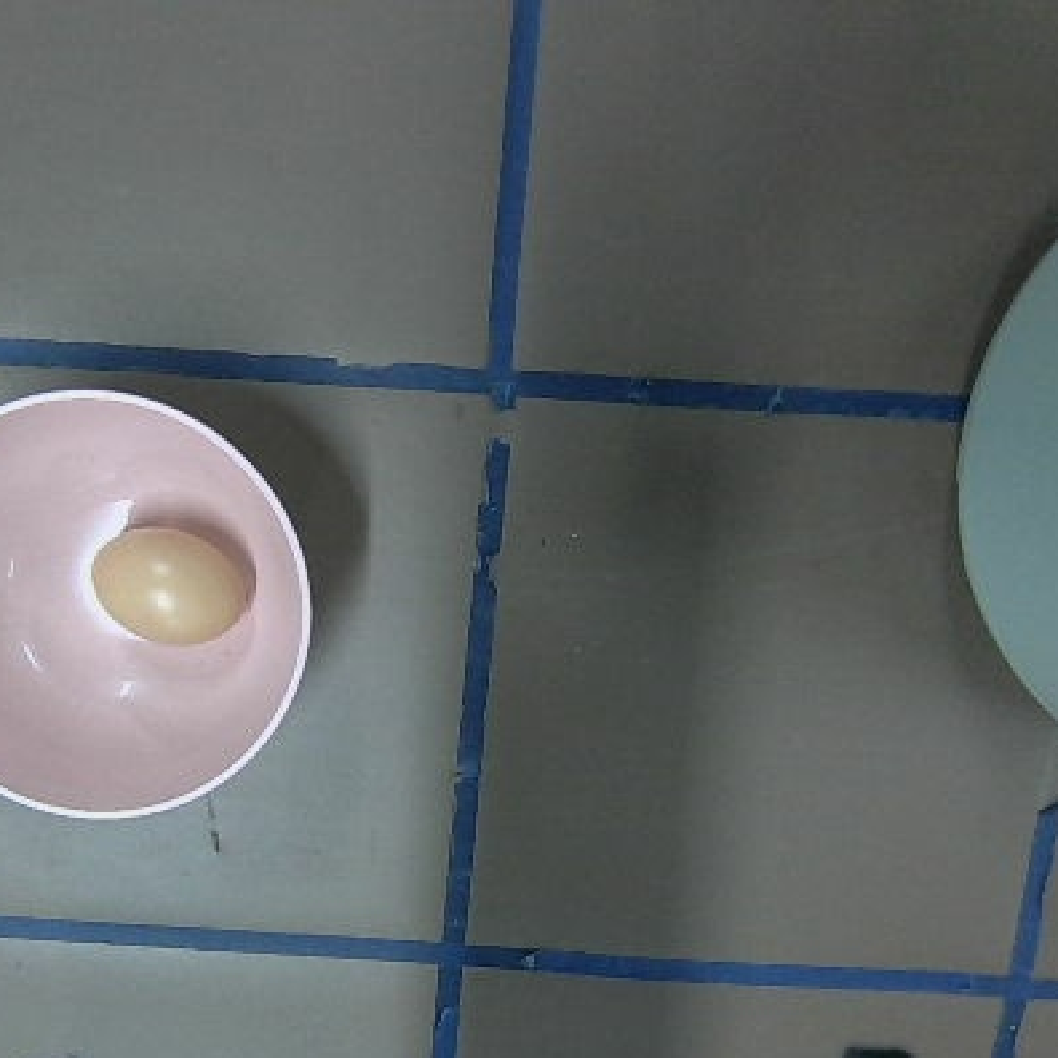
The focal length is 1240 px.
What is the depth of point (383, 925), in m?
0.522
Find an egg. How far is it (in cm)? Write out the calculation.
Location: (169, 586)
Edges: (117, 534), (217, 634)
Apparent size = √((217 − 117)² + (634 − 534)²) = 141 px
True size ≈ 5.3 cm
Depth = focal length × true size / apparent size = 1240 × 5.3 / 141 = 46.6 cm
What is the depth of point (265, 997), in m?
0.530
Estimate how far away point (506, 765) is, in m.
0.506
